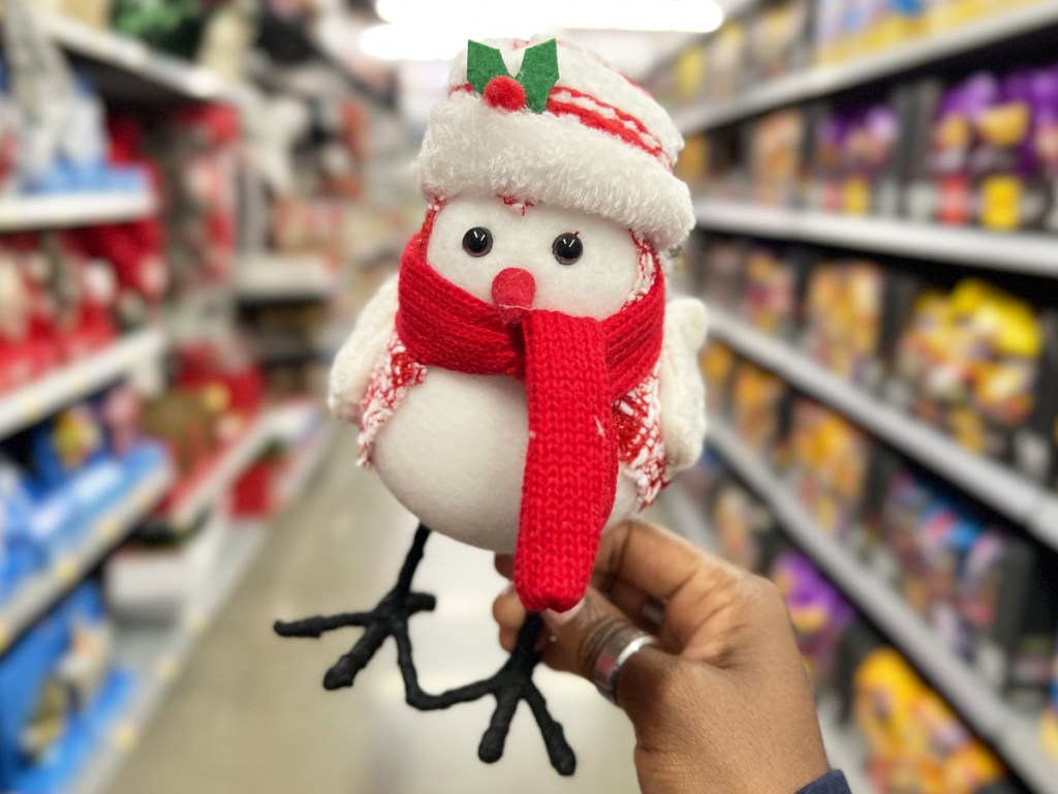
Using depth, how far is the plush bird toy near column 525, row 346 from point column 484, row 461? 3.6 centimeters
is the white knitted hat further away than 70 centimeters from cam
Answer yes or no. no
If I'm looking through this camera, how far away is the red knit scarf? 36.5 centimeters
